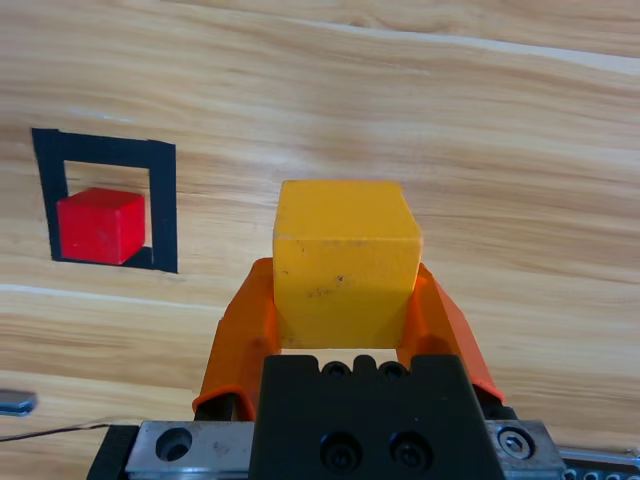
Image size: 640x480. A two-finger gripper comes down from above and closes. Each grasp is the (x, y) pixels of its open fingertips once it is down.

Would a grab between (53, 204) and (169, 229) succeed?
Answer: Yes

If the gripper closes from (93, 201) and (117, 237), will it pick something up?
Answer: No

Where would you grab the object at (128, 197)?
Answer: [[106, 162], [112, 270]]

